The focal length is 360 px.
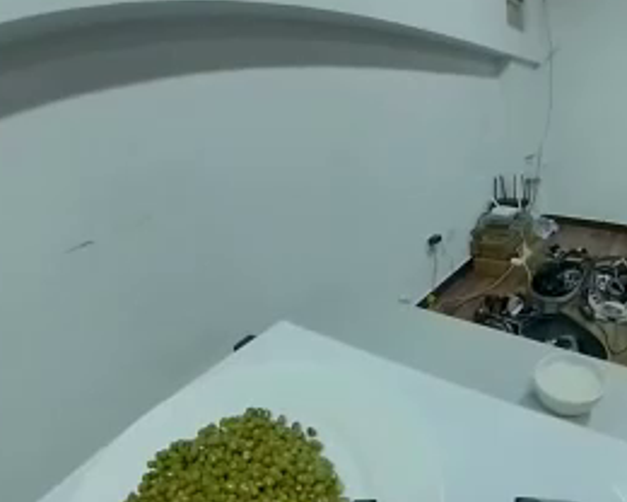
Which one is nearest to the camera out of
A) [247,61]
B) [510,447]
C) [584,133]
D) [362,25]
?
[510,447]

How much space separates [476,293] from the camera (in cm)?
212.1

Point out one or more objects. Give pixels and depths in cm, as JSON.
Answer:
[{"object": "peas", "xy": [230, 471], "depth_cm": 14.7}]

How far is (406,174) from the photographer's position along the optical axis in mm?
1809

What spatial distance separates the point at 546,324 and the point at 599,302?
44.5 cm

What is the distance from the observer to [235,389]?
8.21 inches

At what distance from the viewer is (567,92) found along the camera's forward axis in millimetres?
2603

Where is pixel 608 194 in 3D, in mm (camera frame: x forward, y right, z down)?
(2493, 2465, -627)

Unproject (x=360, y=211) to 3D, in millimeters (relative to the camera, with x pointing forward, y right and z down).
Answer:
(1628, 198, -176)

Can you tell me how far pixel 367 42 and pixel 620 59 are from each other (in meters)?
2.389

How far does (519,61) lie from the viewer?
7.989 feet

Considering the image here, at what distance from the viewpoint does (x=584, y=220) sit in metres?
2.706

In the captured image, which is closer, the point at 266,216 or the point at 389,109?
the point at 266,216

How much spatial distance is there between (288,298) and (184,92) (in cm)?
76.0

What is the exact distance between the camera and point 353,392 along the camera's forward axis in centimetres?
18.0

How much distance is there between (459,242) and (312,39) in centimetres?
151.4

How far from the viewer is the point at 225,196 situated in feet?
4.013

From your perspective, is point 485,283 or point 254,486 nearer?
point 254,486
